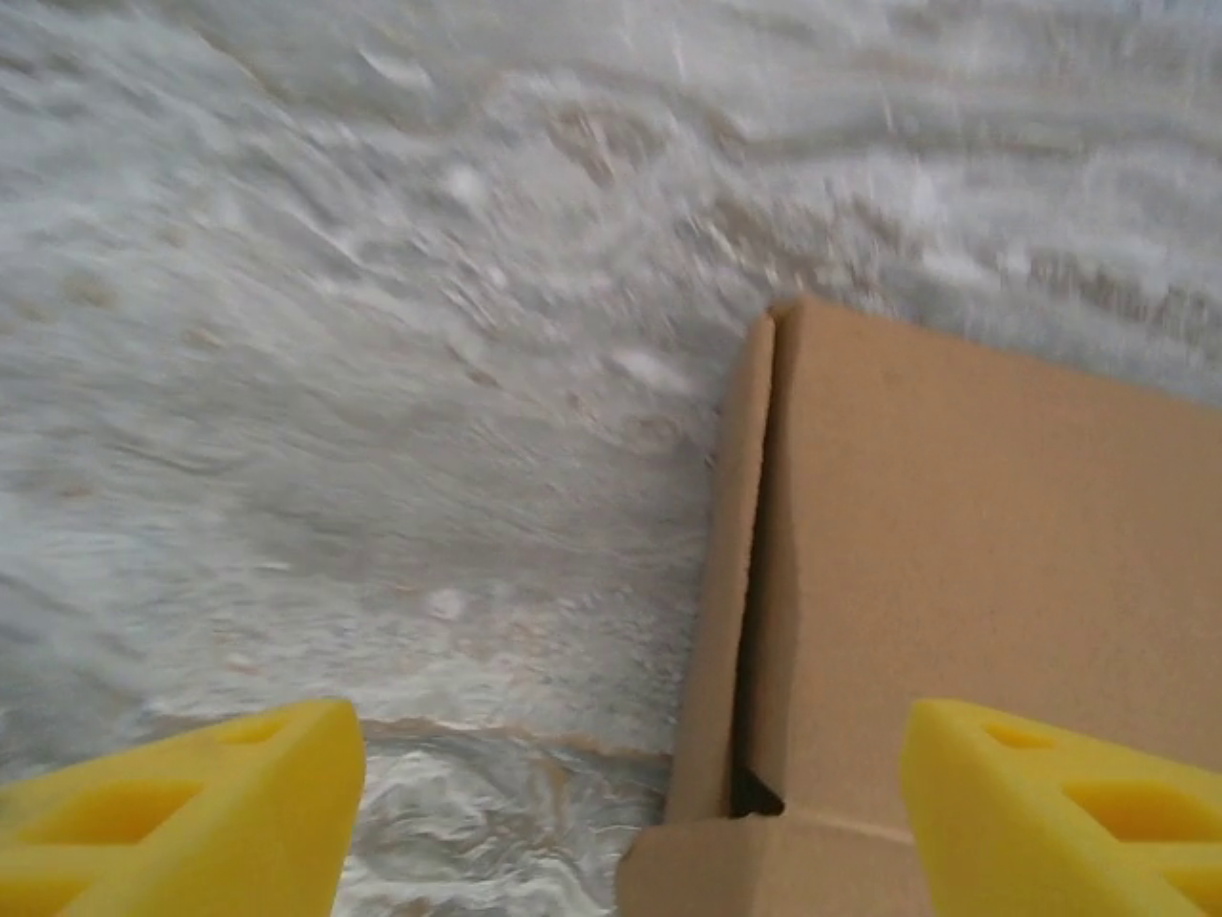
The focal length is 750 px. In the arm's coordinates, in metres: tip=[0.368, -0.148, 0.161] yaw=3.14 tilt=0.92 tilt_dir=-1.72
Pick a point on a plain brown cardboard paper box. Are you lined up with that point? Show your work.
Plain brown cardboard paper box: pixel (951, 516)
Going straight down, the gripper lands at: (538, 794)
Gap right in the picture ~ 0.107 m
Gap up in the picture ~ 0.069 m
Picture right, in the arm's axes = (cos(yaw), sin(yaw)) = (cos(3.14), sin(3.14)) = (-1.000, 0.002)
Picture up, in the arm's axes = (-sin(yaw), cos(yaw)) = (-0.002, -1.000)
Move = gap right * picture right + gap up * picture up = 0.107 * (-1.000, 0.002) + 0.069 * (-0.002, -1.000) = (-0.107, -0.069) m
Goal = tip + move = (0.368, -0.148) + (-0.107, -0.069) = (0.261, -0.217) m
Length of the move = sqrt((-0.107)**2 + (-0.069)**2) = 0.127 m
Lined up (within 0.02 m)? 0.127 >= 0.02, so no
